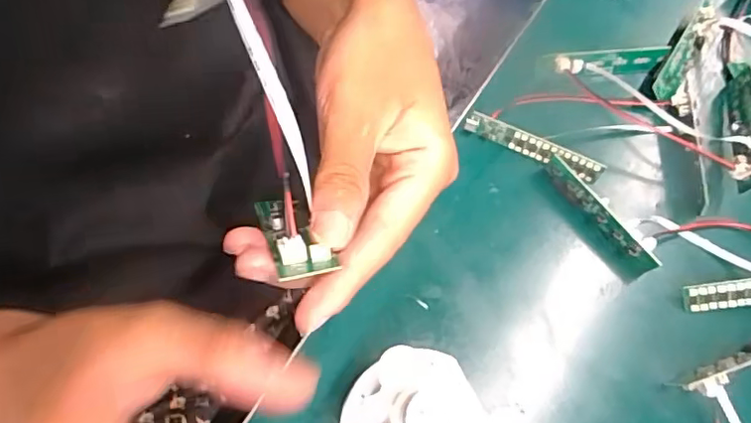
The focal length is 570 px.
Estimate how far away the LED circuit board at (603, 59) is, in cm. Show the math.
Edge pixels: (551, 63), (667, 54)
True span ≈ 7.4 cm
Span in the image = √((667 − 551)² + (63 − 54)²) = 116 px
Distance = focal length × true span / span in the image = 570 × 7.4 / 116 = 36.4 cm
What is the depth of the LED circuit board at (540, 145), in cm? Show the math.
Edge pixels: (465, 117), (599, 176)
True span ≈ 8.9 cm
Span in the image = √((599 − 465)² + (176 − 117)²) = 146 px
Distance = focal length × true span / span in the image = 570 × 8.9 / 146 = 34.7 cm
